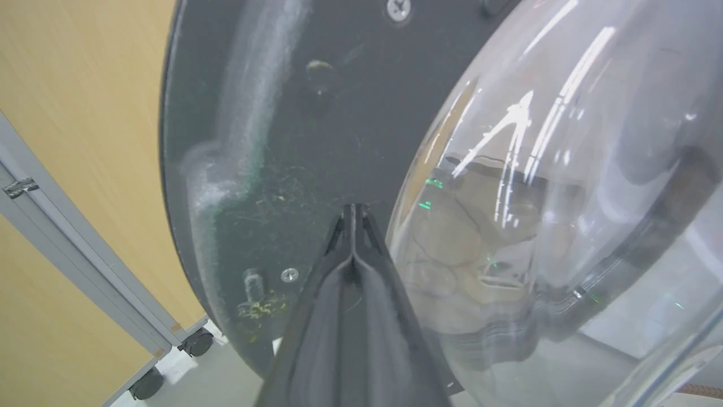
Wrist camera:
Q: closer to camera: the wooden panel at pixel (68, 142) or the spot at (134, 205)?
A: wooden panel at pixel (68, 142)
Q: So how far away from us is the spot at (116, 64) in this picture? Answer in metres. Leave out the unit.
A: 0.389
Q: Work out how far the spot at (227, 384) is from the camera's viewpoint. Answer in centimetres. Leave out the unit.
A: 60.3
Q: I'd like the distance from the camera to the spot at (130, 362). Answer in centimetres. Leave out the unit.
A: 53.7
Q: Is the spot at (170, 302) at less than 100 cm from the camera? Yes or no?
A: yes
